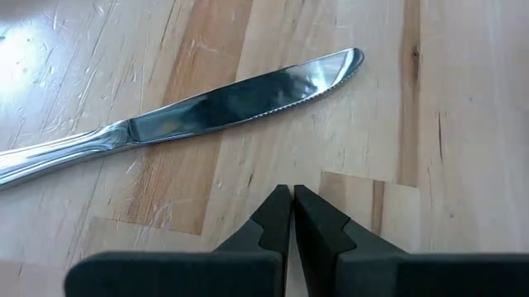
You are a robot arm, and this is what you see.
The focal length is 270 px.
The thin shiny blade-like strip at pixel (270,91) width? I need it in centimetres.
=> 1.7 cm.
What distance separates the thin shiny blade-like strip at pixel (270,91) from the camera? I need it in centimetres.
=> 11.1 cm.
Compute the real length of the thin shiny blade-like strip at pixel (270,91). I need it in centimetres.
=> 9.9 cm.
